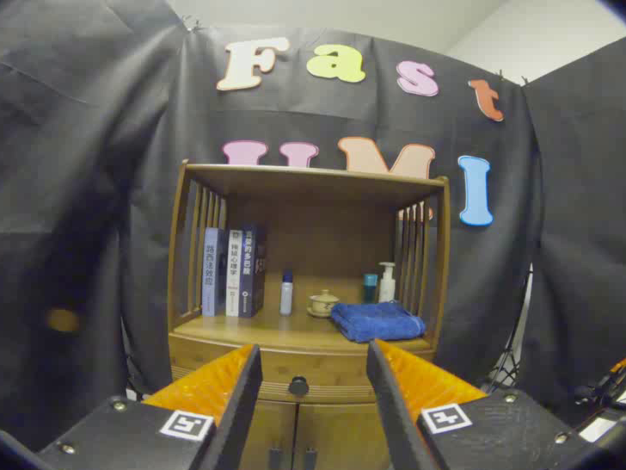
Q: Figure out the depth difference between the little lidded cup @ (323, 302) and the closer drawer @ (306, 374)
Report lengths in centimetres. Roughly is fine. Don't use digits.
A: twenty-six centimetres
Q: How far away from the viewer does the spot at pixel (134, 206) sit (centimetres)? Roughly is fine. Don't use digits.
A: seventy-eight centimetres
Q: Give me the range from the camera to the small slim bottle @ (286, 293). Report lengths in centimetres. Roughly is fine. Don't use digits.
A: seventy-seven centimetres
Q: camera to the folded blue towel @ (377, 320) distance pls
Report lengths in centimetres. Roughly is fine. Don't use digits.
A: fifty-six centimetres
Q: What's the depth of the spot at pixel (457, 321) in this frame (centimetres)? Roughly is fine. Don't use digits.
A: ninety-three centimetres
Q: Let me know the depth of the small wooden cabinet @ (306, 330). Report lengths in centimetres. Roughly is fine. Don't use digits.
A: sixty-two centimetres
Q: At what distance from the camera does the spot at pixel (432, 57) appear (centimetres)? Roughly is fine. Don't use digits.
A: one hundred eight centimetres
